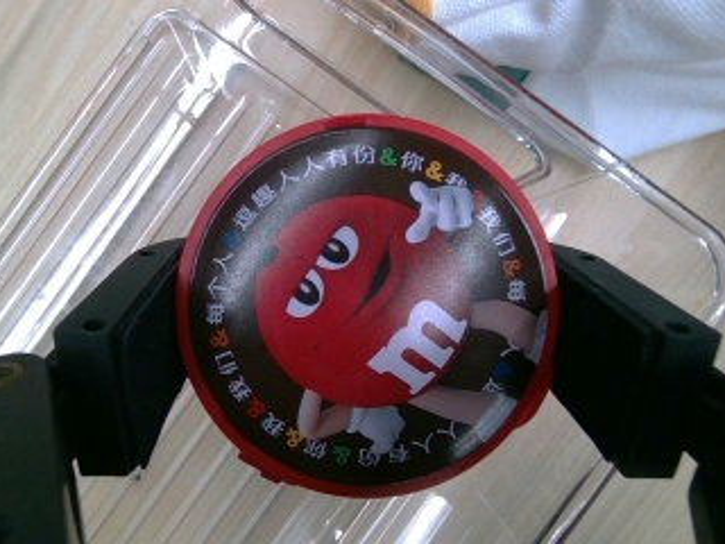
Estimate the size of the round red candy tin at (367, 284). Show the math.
Real span ≈ 5.9 cm
Edges: (367, 114), (367, 495)
Apparent span = 495 − 114 = 381 px
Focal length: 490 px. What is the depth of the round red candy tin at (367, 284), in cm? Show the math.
Depth = focal length × real span ÷ apparent span = 490 × 5.9 ÷ 381 = 7.6 cm
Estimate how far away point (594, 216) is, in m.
0.162
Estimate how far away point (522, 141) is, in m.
0.160
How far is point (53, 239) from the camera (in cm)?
16.2
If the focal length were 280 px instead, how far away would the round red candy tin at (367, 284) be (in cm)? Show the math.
Depth = focal length × real span ÷ apparent span = 280 × 5.9 ÷ 381 = 4.3 cm
